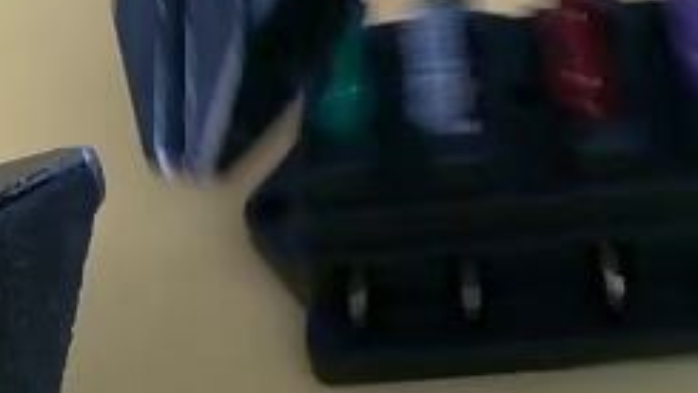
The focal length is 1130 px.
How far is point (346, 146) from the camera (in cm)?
14.1
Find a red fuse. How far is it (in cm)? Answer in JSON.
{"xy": [571, 29], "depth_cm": 14.7}
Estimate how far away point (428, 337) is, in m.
0.146
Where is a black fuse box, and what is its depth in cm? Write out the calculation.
Location: (539, 234)
Edges: (518, 18), (556, 366)
Size in pixels = sqrt((556 - 518)**2 + (366 - 18)**2) = 350 px
Actual size ~ 4.7 cm
Depth = focal length * actual size / size in pixels = 1130 * 4.7 / 350 = 15.2 cm
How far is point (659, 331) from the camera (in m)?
0.144
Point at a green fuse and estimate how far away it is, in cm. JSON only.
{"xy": [343, 106], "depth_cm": 14.3}
